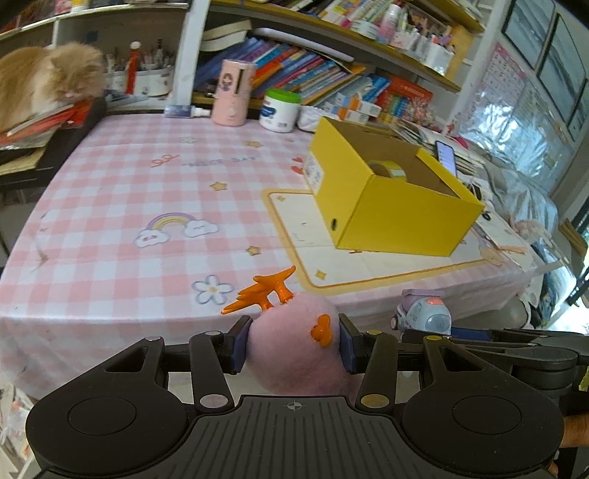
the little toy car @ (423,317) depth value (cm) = 20.4
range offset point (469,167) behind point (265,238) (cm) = 41.6
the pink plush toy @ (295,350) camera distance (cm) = 11.6
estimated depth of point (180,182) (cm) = 39.9
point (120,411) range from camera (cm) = 4.9
